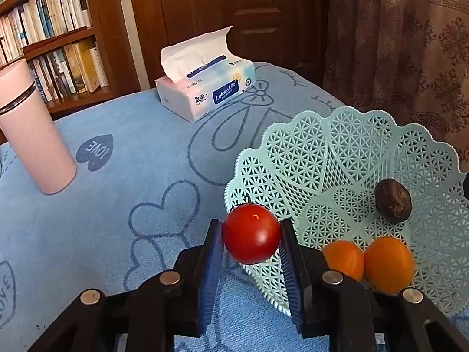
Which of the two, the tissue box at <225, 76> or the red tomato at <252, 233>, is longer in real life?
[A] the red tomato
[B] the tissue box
[B]
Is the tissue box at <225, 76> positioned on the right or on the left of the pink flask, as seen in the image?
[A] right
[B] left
[A]
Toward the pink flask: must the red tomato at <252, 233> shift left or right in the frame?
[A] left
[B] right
[A]
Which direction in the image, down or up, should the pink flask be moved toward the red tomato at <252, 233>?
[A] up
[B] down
[B]
